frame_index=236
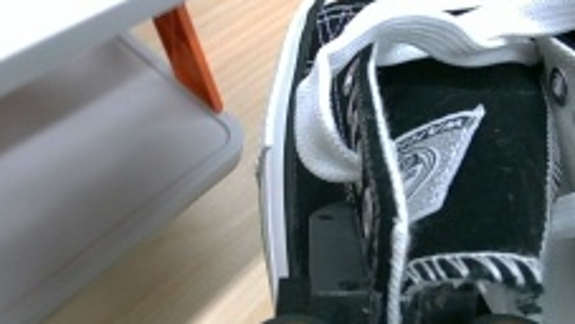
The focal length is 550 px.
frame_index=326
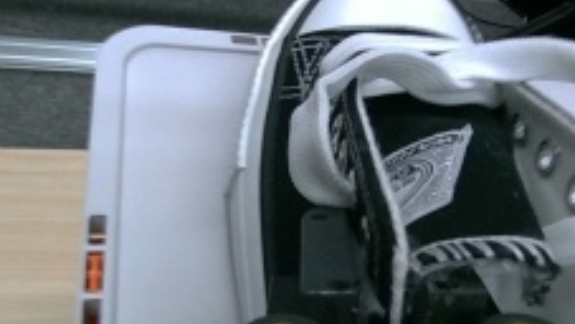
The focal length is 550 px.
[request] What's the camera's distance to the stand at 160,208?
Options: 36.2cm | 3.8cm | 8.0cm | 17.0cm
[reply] 17.0cm
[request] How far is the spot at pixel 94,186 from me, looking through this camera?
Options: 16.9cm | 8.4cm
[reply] 16.9cm
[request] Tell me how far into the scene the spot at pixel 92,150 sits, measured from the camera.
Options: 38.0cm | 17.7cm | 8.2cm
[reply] 17.7cm
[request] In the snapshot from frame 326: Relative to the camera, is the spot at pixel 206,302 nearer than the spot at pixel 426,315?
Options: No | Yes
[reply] No
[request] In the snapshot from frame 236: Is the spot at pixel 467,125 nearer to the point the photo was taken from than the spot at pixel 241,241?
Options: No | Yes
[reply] Yes
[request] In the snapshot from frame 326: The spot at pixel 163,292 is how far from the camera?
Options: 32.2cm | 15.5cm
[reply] 15.5cm
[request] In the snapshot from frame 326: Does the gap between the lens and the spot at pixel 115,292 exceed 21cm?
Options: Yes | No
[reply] No
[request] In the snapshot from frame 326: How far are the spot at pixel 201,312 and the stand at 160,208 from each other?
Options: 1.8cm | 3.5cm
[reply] 3.5cm
